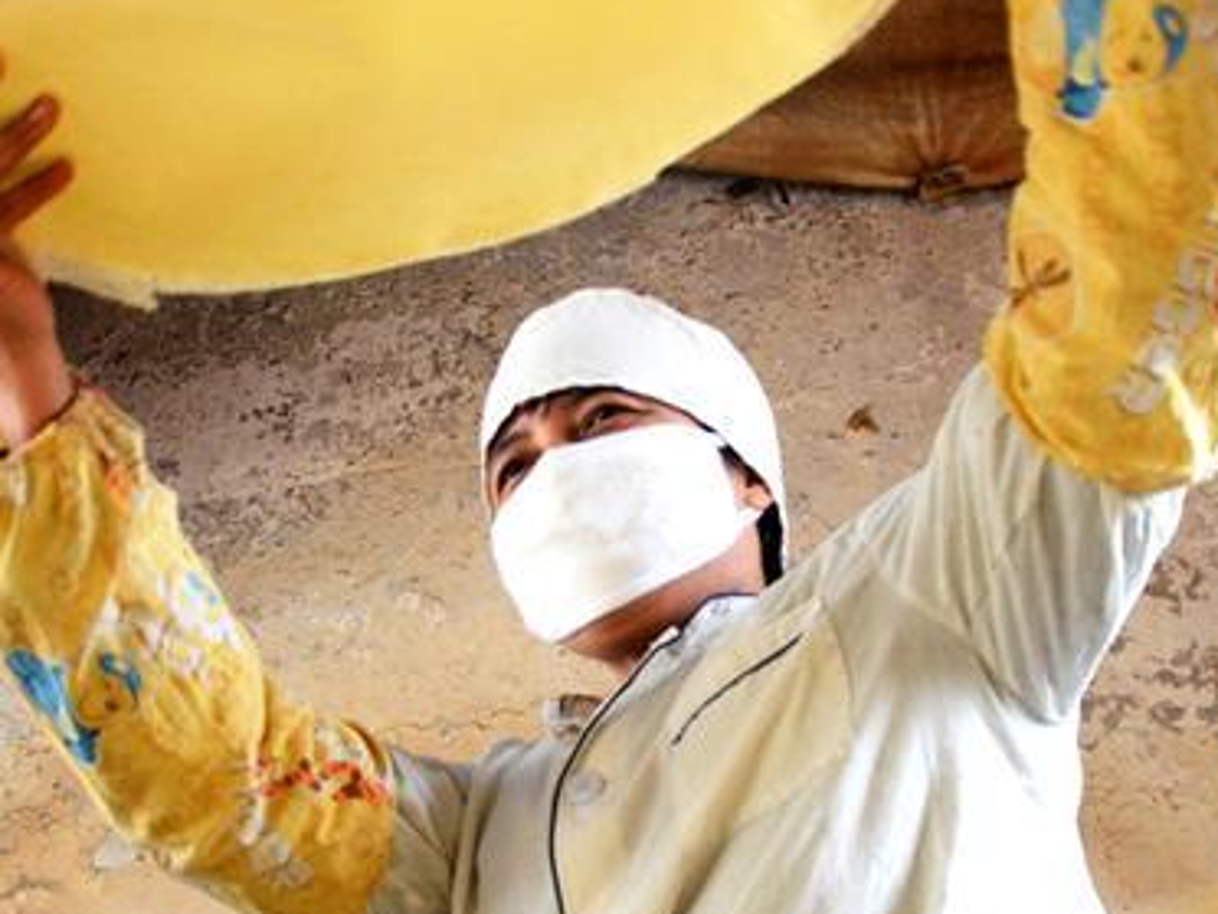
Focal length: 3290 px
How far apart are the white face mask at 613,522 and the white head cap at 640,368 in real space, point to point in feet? Approx. 0.4 feet
